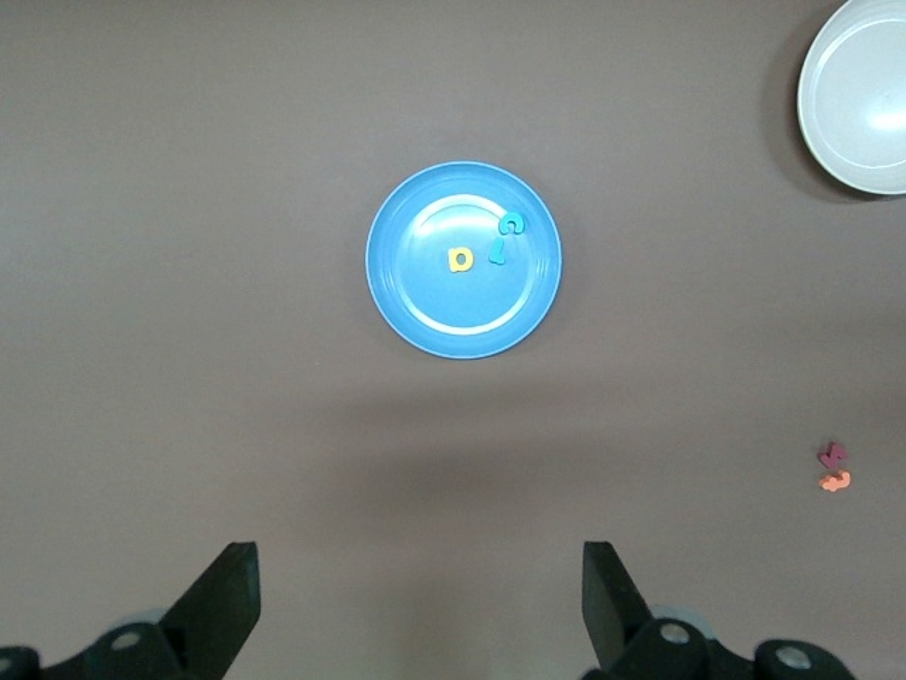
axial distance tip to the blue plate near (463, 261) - 42.0 centimeters.
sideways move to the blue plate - Right: 1.6 centimeters.
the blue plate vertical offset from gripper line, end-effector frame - Up: 11.4 centimeters.
